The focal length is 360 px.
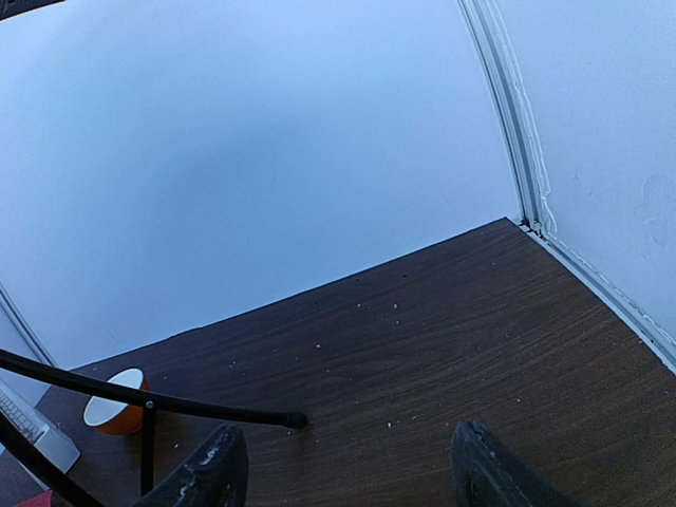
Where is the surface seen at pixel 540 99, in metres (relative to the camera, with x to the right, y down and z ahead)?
(0.263, -0.202, 0.399)

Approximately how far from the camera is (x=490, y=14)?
399 millimetres

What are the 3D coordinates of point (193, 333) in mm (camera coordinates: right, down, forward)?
(-280, 155, 623)

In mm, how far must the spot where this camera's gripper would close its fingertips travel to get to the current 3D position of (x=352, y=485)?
213

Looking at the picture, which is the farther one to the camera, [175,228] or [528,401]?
[175,228]

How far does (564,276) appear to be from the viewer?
36.9 centimetres

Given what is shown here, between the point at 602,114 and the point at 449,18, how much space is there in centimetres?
28.1

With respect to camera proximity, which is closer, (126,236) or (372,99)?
(372,99)

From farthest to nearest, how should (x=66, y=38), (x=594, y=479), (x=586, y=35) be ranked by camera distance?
(x=66, y=38) > (x=586, y=35) > (x=594, y=479)

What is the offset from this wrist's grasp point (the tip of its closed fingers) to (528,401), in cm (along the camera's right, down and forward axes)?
(15.5, 7.2, 16.3)

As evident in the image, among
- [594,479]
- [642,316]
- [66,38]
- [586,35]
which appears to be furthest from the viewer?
[66,38]

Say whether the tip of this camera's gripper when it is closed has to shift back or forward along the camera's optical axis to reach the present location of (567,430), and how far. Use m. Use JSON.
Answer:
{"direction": "forward", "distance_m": 0.122}

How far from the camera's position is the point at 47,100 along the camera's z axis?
1.551ft

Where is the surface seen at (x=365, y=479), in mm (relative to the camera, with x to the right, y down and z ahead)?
(19, 188, 254)

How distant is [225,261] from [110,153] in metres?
0.286

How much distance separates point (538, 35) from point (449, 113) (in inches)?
7.45

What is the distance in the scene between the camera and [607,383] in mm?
227

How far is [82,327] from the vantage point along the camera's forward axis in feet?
2.174

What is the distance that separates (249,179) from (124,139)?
0.240 m

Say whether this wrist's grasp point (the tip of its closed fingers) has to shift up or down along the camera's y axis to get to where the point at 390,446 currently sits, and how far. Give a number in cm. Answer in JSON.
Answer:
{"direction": "down", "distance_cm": 11.3}

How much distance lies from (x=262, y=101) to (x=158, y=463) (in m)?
0.511

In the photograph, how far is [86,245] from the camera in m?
0.584

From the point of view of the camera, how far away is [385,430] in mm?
294

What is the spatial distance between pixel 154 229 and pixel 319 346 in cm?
36.2

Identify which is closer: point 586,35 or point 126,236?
point 586,35

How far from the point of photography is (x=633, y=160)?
260 mm

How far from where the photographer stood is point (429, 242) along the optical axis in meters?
0.574
